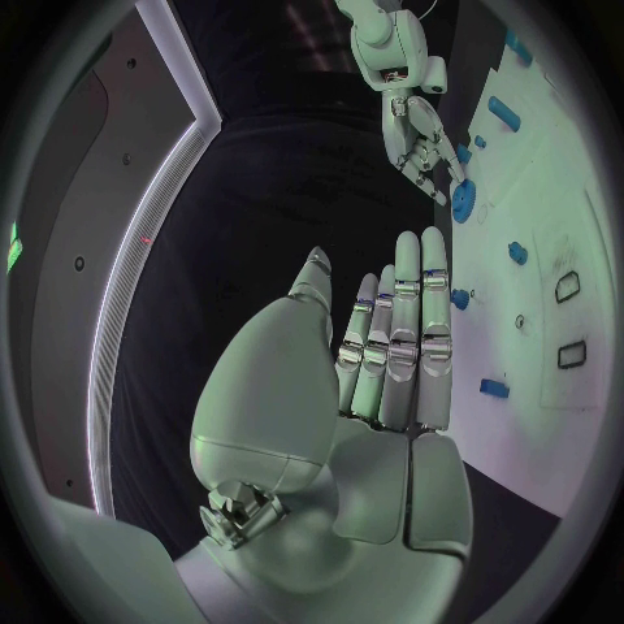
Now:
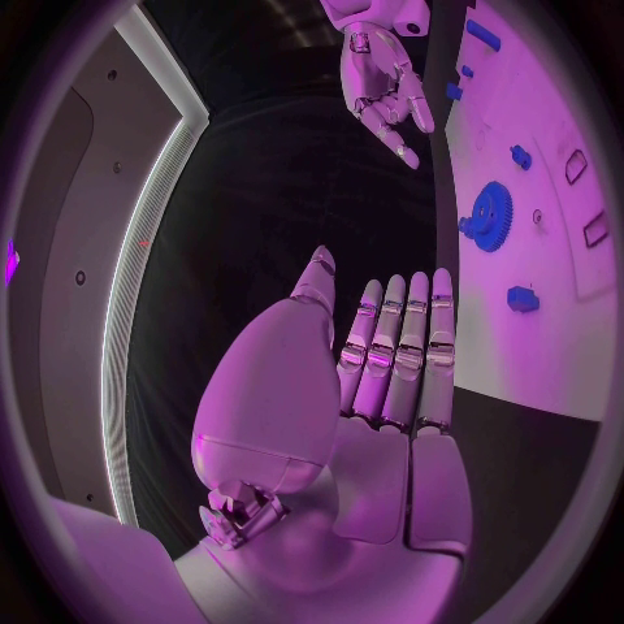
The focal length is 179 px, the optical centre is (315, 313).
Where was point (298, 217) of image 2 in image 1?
[300, 243]
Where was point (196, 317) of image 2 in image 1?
[192, 325]
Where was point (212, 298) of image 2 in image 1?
[209, 308]
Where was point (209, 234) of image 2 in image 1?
[212, 244]
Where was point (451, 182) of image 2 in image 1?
[449, 244]
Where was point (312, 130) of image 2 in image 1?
[321, 156]
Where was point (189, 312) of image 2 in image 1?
[184, 318]
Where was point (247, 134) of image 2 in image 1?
[258, 148]
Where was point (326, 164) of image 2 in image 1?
[332, 193]
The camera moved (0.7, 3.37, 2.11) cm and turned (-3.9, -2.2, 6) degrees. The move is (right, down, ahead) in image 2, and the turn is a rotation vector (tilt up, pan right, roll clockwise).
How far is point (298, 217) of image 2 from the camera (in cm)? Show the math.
Same point in image 1: (300, 243)
Lens distortion: too large to triangulate
Depth ≈ 64.8 cm
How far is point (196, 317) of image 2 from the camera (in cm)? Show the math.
Same point in image 1: (192, 325)
Lens distortion: too large to triangulate
Depth ≈ 68.4 cm
